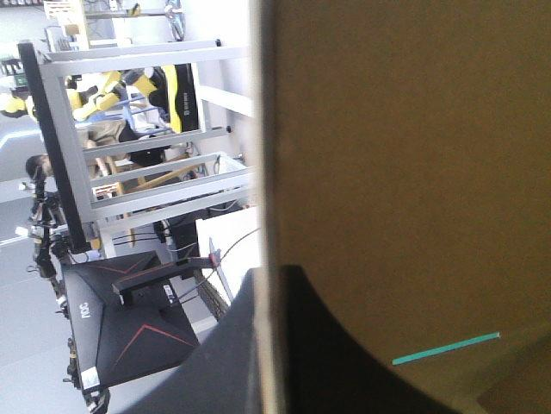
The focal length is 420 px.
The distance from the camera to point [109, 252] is 1.8 m.
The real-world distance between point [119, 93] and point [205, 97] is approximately 0.5 m.
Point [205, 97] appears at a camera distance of 2.5 m.
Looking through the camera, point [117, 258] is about 1.7 m away.
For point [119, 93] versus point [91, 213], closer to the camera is point [91, 213].
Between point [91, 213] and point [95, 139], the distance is 1.5 m.
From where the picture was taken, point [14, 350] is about 2.9 m away.
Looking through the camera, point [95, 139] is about 2.9 m away.
